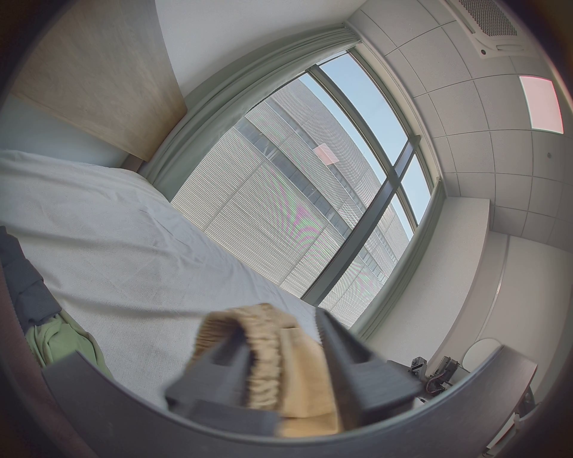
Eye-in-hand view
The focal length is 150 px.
Prompt: Is the spot at x=271, y=279 farther from the camera than the spot at x=263, y=289, or is it the other way around?
Response: the spot at x=271, y=279

Prompt: am i right that the spot at x=390, y=336 is further from camera than the spot at x=313, y=97
Reply YES or NO.
Response: YES

Prompt: Camera-to-spot at x=288, y=207 range, in centimetres?
Response: roughly 119.1 cm

Prompt: What's the extra depth of the spot at x=258, y=150 beyond the spot at x=191, y=117, in centimetres?
Response: roughly 36.0 cm

